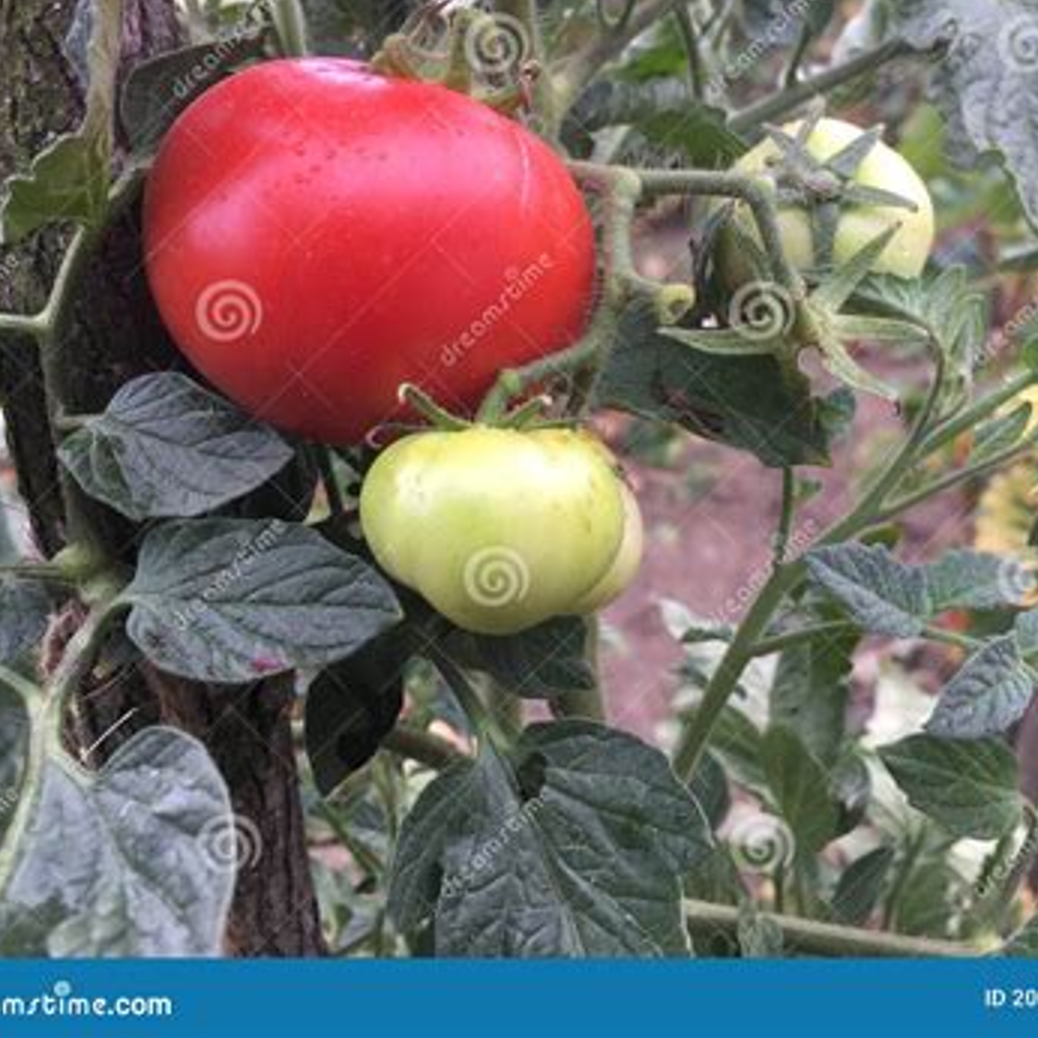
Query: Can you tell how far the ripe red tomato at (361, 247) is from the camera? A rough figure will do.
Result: Around 0.49 m.
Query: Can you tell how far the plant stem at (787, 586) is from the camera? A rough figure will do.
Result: Around 0.58 m.
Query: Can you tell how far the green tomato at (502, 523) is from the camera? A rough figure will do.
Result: Around 0.47 m.
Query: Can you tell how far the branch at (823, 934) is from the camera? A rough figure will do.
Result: Around 0.61 m.
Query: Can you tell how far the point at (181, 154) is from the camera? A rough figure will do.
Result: Around 0.50 m.
